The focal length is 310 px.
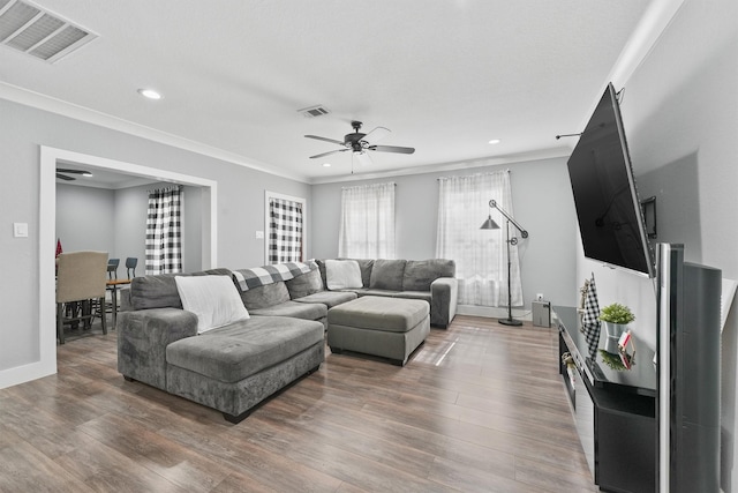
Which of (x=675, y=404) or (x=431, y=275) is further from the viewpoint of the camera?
(x=431, y=275)

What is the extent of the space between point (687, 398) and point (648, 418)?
23.0 inches

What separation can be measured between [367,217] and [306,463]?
14.8ft

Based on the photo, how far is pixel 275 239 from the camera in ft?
18.1

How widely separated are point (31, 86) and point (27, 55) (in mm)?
609

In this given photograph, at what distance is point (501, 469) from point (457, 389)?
86 centimetres

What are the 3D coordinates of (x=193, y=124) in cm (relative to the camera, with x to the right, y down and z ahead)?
(-195, -135, 338)

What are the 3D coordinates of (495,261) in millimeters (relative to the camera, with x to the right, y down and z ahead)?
(1949, 231, 4711)

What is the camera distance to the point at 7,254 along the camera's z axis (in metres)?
2.58

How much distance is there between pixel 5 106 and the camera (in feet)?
8.37

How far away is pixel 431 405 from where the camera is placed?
86.1 inches

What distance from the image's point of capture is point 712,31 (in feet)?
4.07

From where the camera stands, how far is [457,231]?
499cm

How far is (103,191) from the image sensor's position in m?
6.48

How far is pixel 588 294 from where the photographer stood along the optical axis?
2193 mm

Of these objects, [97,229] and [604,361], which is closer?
[604,361]

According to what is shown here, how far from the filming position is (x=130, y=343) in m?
2.46

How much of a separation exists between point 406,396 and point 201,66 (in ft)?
9.52

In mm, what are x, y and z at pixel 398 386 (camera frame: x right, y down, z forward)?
(241, 1144, 2502)

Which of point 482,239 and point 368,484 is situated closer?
point 368,484

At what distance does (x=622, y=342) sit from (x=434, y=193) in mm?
3953

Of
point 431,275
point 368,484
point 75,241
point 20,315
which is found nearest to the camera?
point 368,484

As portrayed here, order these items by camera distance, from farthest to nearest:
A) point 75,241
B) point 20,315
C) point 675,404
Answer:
point 75,241 > point 20,315 > point 675,404
